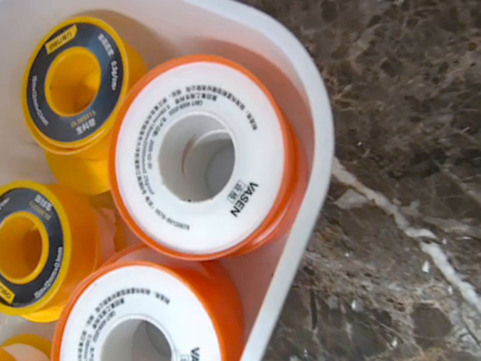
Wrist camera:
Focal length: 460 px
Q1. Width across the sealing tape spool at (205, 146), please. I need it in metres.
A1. 0.074m

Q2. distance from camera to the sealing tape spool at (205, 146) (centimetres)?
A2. 18.0cm

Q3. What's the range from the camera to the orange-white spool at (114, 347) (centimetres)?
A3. 18.4cm

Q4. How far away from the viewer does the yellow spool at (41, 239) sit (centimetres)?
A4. 19.8cm

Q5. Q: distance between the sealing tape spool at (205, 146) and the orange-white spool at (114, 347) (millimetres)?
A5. 84mm

